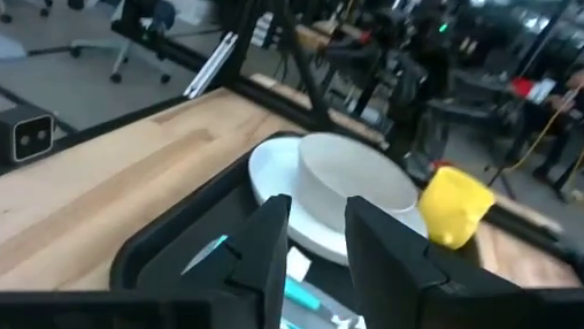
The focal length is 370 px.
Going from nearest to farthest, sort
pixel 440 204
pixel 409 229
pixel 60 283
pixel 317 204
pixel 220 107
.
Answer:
pixel 409 229 < pixel 60 283 < pixel 317 204 < pixel 440 204 < pixel 220 107

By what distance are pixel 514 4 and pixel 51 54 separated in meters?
3.989

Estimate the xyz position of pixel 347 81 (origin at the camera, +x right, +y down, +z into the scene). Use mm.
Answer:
(84, -126, 565)

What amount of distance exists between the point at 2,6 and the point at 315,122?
3.061 m

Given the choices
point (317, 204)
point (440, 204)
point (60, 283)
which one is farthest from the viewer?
point (440, 204)

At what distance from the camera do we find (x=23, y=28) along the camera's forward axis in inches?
97.74

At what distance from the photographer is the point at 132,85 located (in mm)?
2420

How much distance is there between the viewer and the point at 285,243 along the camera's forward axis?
0.085 m

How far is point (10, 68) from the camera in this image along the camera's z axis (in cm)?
206.1

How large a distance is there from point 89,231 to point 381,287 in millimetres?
335

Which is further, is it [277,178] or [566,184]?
[566,184]

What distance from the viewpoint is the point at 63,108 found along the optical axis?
192.8 centimetres

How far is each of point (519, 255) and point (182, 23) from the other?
2.445 feet

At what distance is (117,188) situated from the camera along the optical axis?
1.328ft

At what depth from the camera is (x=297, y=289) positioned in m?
0.352

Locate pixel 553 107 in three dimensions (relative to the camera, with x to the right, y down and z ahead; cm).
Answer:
(259.2, -56.5, 368.2)

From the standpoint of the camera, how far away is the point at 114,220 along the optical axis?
1.200 feet

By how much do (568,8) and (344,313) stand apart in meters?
4.282

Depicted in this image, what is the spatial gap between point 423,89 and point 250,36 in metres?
0.336

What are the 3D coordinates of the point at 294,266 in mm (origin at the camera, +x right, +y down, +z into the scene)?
(3, 102, 378)

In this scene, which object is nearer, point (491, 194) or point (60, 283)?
point (60, 283)

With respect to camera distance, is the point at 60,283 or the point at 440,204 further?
the point at 440,204

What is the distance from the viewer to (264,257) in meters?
0.069
